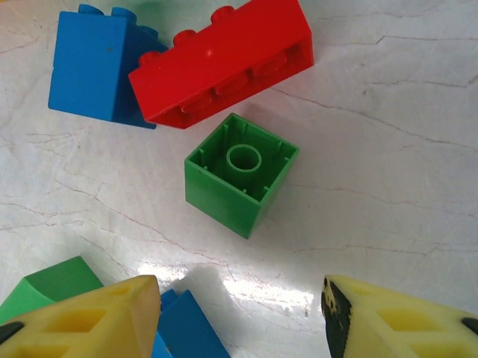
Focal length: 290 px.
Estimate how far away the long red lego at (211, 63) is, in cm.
9.7
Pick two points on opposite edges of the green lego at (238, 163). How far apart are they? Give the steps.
Physical size ≈ 4.0 cm
Endpoints: (208, 214), (260, 128)
Apparent size = √((260 - 208)² + (214 - 128)²) = 100 px
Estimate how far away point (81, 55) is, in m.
0.112
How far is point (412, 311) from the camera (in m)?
0.069
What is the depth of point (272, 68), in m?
0.104
